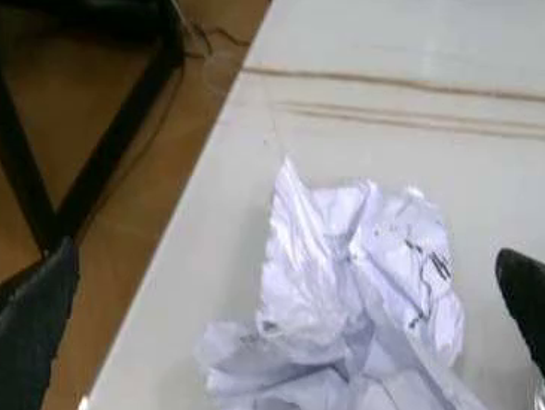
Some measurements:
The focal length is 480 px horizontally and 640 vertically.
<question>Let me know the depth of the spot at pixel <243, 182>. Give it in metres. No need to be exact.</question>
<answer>0.31 metres</answer>
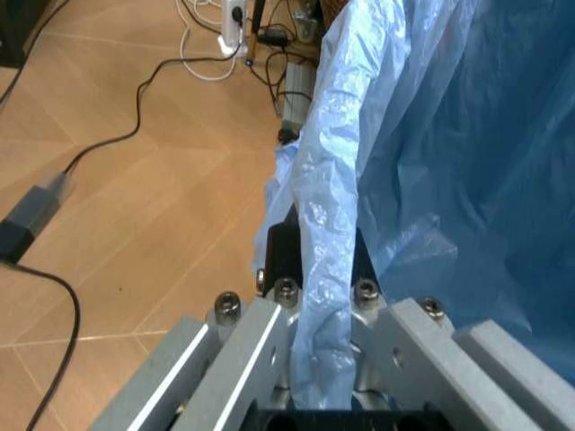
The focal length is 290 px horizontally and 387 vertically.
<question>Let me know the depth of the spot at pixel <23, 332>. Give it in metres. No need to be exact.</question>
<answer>0.52 metres</answer>
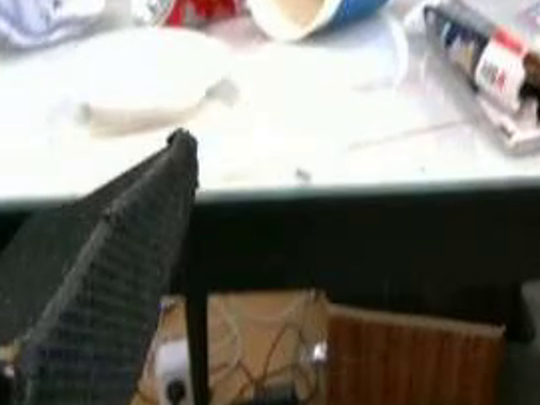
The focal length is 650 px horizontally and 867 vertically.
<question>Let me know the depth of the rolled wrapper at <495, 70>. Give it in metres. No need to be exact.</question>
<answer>0.31 metres</answer>
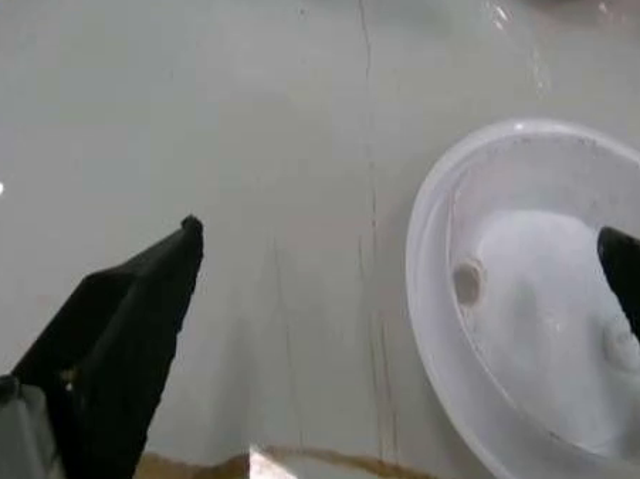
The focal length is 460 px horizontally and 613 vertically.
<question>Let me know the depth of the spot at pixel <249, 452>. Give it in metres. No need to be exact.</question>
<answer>0.12 metres</answer>
